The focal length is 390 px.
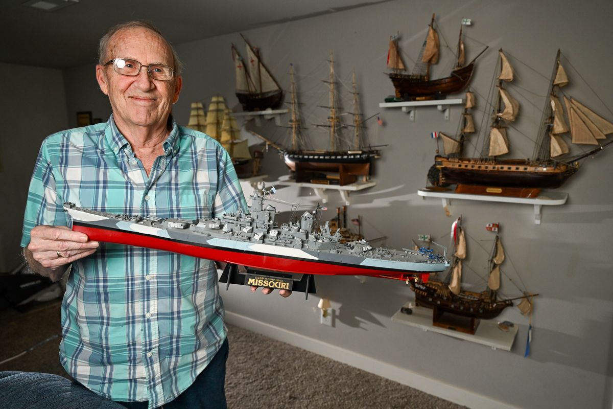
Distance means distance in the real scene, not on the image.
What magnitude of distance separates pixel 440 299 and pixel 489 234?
2.07ft

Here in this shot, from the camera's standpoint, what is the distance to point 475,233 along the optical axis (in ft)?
9.92

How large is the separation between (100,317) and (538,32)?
3070 millimetres

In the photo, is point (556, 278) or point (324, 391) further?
point (324, 391)

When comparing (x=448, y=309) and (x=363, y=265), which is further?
(x=448, y=309)

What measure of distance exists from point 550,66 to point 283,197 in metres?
2.55

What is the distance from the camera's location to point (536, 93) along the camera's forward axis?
8.71ft

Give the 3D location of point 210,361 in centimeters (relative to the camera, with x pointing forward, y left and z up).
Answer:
(180, 45, -73)

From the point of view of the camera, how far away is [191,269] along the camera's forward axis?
5.80ft

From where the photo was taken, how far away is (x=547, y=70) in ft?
8.53

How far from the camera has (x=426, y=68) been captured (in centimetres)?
300

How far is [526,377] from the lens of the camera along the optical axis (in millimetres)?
3059

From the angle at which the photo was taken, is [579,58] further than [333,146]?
No

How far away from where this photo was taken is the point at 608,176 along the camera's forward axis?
2.54 metres

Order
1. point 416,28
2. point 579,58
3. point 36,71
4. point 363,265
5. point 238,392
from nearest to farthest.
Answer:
1. point 363,265
2. point 579,58
3. point 416,28
4. point 238,392
5. point 36,71

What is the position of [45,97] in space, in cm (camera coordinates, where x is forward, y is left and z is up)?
(541, 366, 149)

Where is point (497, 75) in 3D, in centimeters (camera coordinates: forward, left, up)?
(276, -137, 92)

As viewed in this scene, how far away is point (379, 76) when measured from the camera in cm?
324

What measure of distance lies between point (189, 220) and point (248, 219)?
0.28 meters

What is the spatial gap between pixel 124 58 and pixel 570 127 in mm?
2644

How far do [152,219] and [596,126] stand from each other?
2688 millimetres

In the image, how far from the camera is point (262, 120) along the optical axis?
13.3 ft

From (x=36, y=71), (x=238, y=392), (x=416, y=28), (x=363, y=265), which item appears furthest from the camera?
(x=36, y=71)
